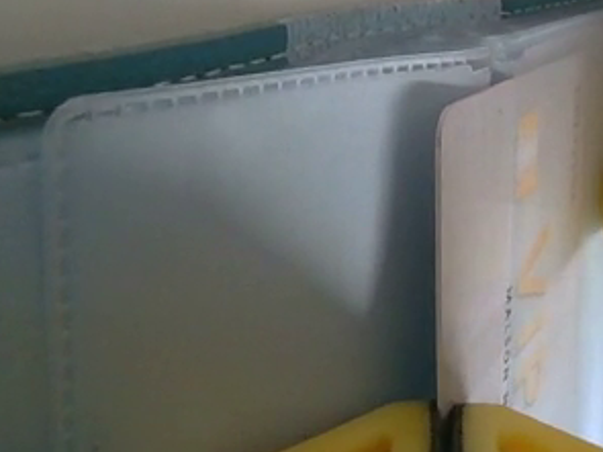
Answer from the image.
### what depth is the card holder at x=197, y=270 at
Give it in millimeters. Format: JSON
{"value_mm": 71}

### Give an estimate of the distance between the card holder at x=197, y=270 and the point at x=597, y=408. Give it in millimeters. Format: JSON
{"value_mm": 99}

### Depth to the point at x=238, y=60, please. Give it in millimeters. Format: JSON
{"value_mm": 81}

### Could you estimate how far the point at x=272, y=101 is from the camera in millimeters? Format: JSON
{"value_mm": 73}

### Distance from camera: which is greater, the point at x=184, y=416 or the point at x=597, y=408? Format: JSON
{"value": "point at x=597, y=408"}

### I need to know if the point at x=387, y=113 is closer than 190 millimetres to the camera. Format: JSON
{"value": true}

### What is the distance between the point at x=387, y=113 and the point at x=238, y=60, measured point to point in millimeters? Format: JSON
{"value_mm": 16}

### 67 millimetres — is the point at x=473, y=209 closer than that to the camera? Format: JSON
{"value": false}

